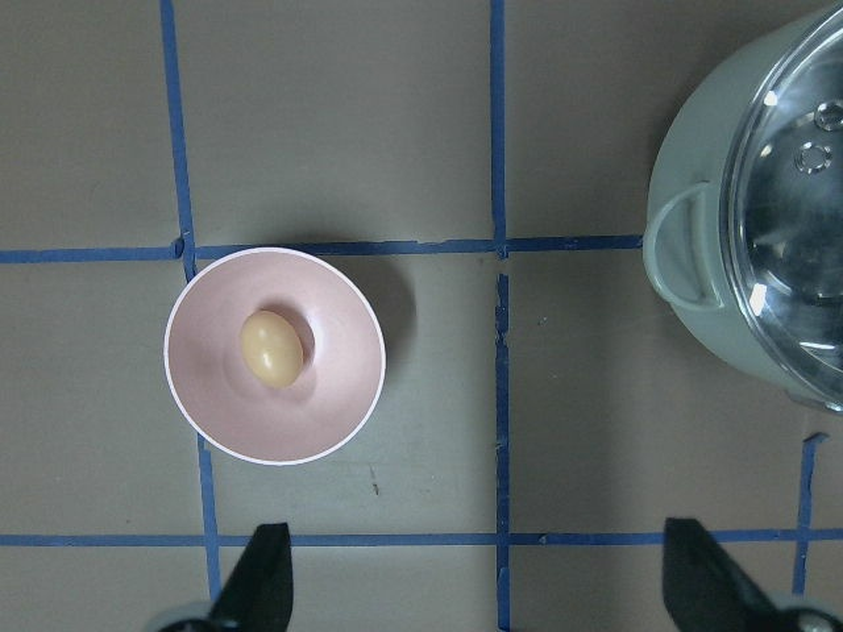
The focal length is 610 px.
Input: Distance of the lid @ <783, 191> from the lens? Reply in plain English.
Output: 40.9 centimeters from the camera.
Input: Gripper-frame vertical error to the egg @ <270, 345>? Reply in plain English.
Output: Go 0.5 centimeters up.
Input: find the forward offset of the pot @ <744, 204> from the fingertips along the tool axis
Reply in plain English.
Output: 17.6 centimeters more.
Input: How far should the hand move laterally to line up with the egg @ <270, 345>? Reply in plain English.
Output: 12.7 centimeters left, more or less.
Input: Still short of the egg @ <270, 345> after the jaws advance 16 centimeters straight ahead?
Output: Yes.
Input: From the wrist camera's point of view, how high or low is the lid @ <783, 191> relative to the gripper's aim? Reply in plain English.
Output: Around 11.4 centimeters up, I think.
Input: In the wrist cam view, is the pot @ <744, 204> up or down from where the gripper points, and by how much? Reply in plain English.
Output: Moving 9.9 centimeters up aligns it.
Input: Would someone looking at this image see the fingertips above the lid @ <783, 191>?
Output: No.
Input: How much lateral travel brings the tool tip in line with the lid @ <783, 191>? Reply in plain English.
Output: Just about 22.6 centimeters right.
